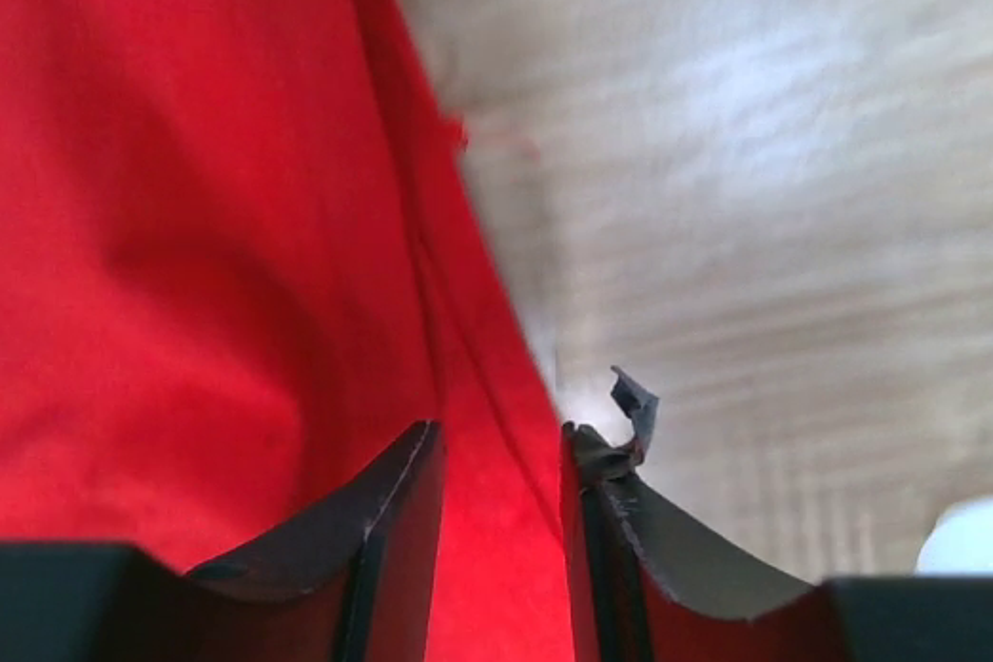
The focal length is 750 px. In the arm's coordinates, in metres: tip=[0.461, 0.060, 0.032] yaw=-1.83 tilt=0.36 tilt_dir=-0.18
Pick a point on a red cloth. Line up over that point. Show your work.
Red cloth: pixel (194, 263)
Where the gripper would land: (501, 402)
Offset right in the picture ~ -0.059 m
Offset up in the picture ~ 0.032 m
Picture right, in the arm's axes = (cos(yaw), sin(yaw)) = (cos(-1.83), sin(-1.83)) = (-0.256, -0.967)
Picture up, in the arm's axes = (-sin(yaw), cos(yaw)) = (0.967, -0.256)
Move = offset right * picture right + offset up * picture up = -0.059 * (-0.256, -0.967) + 0.032 * (0.967, -0.256) = (0.046, 0.049) m
Target = tip + move = (0.461, 0.060) + (0.046, 0.049) = (0.507, 0.109) m
Length of the move = sqrt(0.046**2 + 0.049**2) = 0.067 m
Lined up before moving (within 0.02 m)? 0.067 >= 0.02, so no
